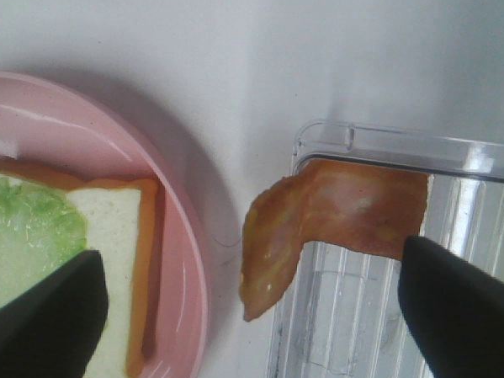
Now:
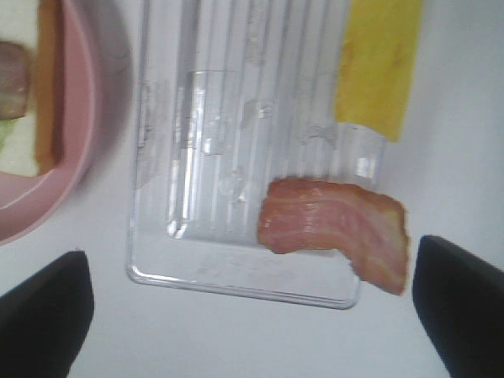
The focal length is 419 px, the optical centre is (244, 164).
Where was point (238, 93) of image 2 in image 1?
[380, 303]
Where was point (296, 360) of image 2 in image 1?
out of view
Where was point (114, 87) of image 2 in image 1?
[219, 278]
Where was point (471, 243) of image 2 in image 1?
out of view
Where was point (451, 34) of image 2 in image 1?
out of view
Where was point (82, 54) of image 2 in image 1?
[184, 243]
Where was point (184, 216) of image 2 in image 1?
out of view
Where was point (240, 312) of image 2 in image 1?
out of view
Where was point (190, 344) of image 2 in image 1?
out of view
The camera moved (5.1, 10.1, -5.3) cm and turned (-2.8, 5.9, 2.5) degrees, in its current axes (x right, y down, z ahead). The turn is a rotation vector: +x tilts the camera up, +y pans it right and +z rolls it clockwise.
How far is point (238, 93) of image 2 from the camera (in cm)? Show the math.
Same point in image 1: (380, 303)
Lens distortion: small
With the camera's turn undone = (380, 303) rotated by (2.8, -5.9, -2.5) degrees = (337, 272)
Parallax in y = 272 − 93 = 179 px
Pixels from centre = 272 − 164 = 108 px
Depth = (focal length × move down − pixels from centre × move ahead) ÷ parallax = (419 × 10.1 − 108 × (-5.3)) ÷ 179 = (4231.9 − (-572.4)) ÷ 179 = 4804.3 ÷ 179 = 26.8 cm
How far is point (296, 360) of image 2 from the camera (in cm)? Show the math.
Same point in image 1: out of view, so can't triangulate
Depth by eye ≈ 30.3 cm
